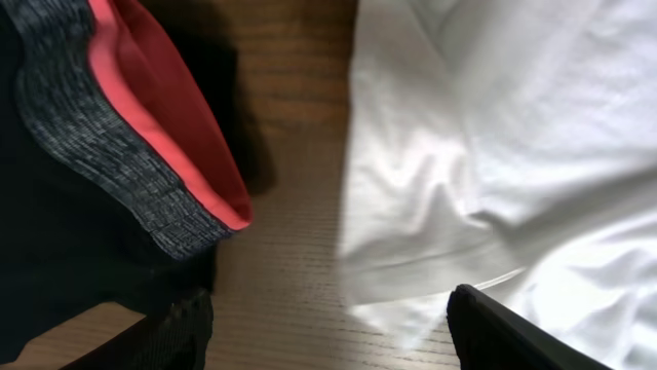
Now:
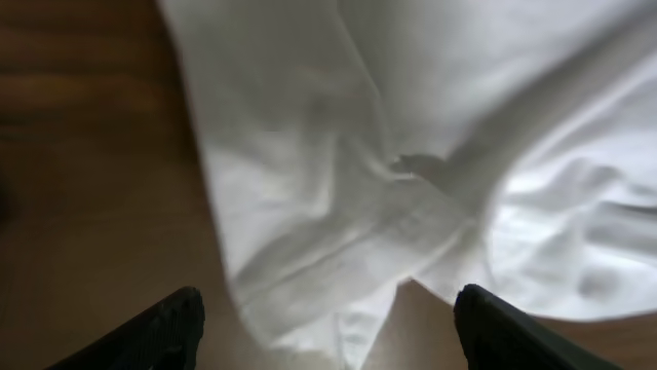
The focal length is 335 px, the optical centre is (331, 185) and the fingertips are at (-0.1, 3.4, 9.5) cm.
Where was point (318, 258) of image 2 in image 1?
[403, 261]
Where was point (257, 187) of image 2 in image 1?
[373, 202]
